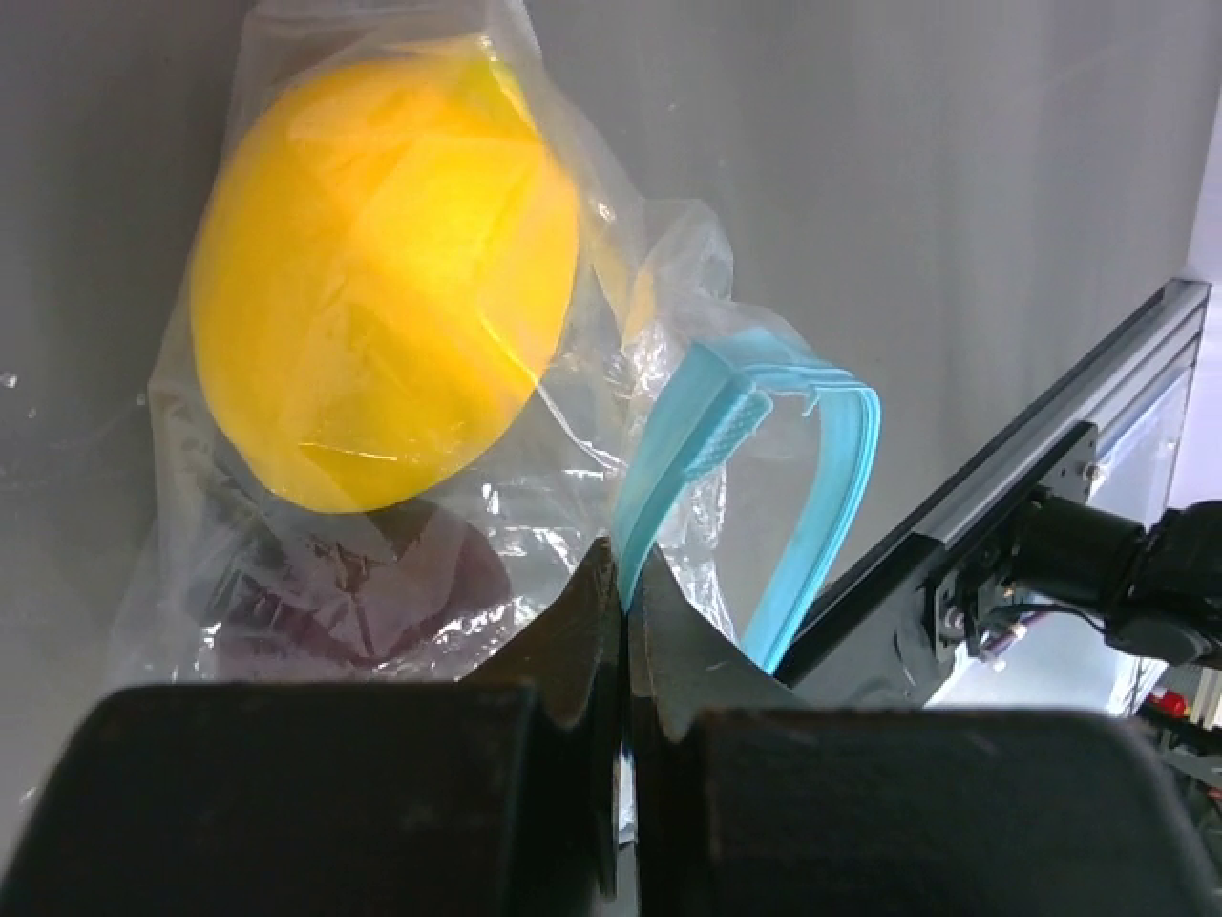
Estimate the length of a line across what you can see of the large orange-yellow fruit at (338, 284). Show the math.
Real size ≈ 7.3 cm
Edges: (189, 284), (571, 284)
Size in pixels = 571 − 189 = 382 px
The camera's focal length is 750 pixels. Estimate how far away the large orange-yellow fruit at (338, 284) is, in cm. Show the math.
Distance from the camera = focal length × real size / size in pixels = 750 × 7.3 / 382 = 14.3 cm
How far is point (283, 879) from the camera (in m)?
0.03
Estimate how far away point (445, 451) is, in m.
0.15
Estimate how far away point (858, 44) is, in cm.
25.7
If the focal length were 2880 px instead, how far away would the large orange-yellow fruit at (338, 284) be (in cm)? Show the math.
Distance from the camera = focal length × real size / size in pixels = 2880 × 7.3 / 382 = 55.0 cm
